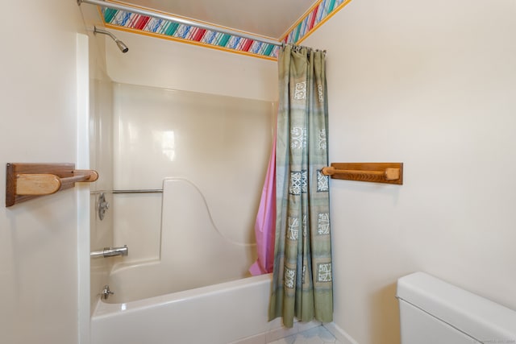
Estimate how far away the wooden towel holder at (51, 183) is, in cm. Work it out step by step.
Endpoints: (5, 177), (97, 179)
Real size: about 21.8 cm
Apparent size = sqrt((97 - 5)^2 + (179 - 177)^2) = 92 px
Focal length: about 200 px
Depth = focal length * real size / apparent size = 200 * 21.8 / 92 = 47.4 cm
